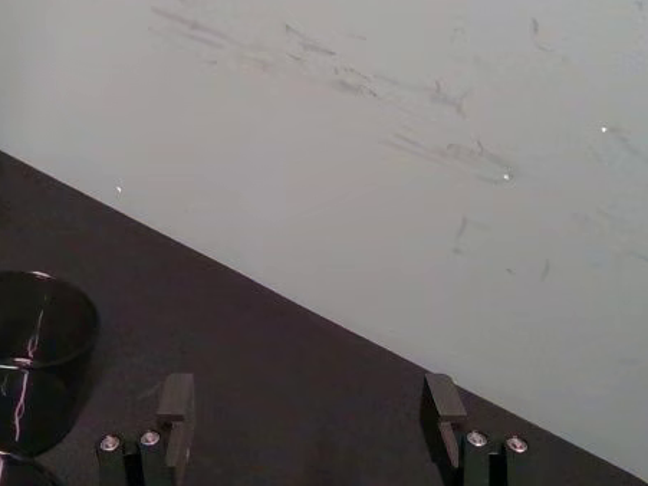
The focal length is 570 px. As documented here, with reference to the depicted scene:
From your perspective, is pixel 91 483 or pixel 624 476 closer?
pixel 91 483

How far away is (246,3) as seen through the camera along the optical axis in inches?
14.70

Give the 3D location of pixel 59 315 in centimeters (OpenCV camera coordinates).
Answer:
(-13.1, 3.6, 27.4)

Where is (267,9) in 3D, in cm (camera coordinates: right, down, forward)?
(-3.8, -15.7, 37.2)

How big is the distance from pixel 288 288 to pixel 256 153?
0.359 feet

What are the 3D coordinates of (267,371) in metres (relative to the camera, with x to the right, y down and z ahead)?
(-0.036, 0.081, 0.358)

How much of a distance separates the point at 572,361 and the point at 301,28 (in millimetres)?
305

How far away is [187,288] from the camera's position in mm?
397

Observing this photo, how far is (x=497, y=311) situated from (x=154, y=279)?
24.7cm

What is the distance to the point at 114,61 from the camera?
410 mm

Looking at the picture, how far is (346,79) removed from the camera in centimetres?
37.8

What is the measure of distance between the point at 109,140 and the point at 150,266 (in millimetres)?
115

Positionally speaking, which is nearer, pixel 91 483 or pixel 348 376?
pixel 91 483

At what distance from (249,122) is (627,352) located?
0.31 meters

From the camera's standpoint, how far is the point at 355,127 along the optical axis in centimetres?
38.9

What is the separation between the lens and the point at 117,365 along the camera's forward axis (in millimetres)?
313

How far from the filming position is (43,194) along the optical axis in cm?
42.2

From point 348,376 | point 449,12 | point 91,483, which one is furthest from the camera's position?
point 348,376

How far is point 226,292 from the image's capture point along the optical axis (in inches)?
16.11

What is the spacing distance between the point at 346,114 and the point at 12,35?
0.899 ft

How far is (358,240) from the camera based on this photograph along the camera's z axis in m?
0.42

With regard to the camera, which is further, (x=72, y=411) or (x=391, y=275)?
(x=391, y=275)

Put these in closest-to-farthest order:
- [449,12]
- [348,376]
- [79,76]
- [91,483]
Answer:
[91,483]
[449,12]
[348,376]
[79,76]
